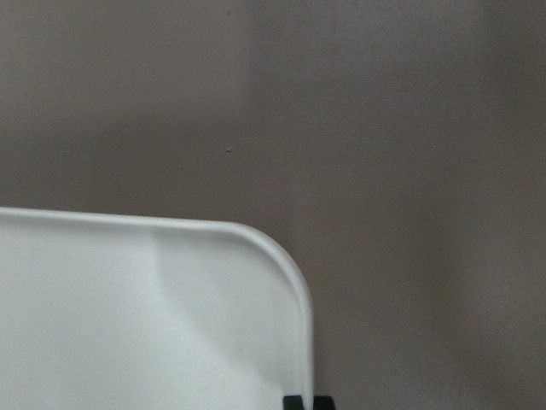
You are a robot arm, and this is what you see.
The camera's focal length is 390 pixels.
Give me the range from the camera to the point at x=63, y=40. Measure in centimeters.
31.2
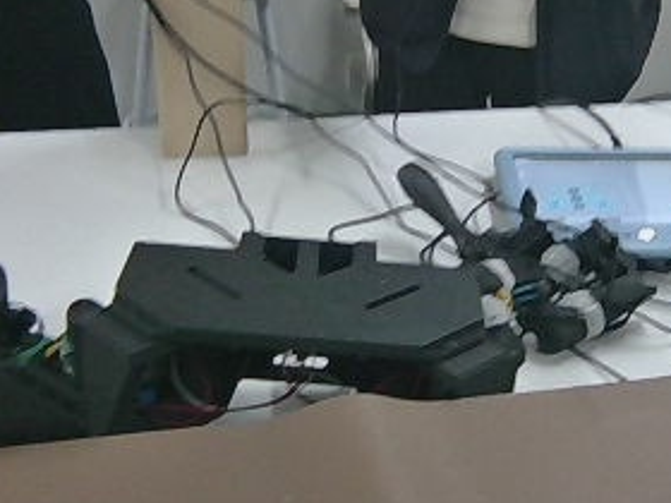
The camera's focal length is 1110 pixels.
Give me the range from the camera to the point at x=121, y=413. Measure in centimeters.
62.2
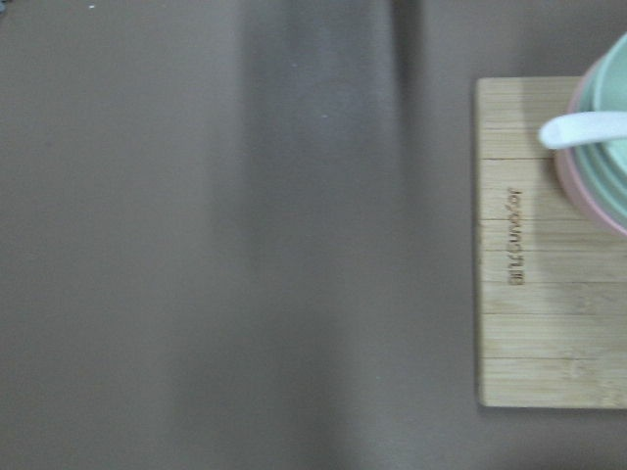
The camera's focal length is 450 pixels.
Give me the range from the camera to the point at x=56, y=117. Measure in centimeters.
37.2
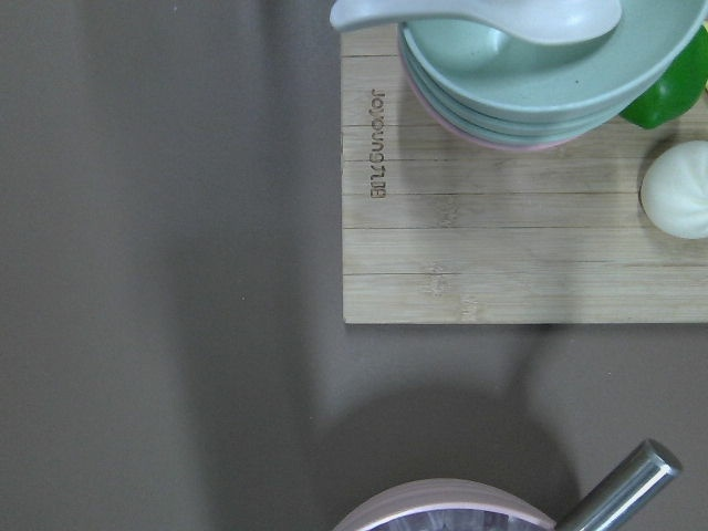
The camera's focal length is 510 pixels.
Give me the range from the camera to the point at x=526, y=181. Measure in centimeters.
33.6
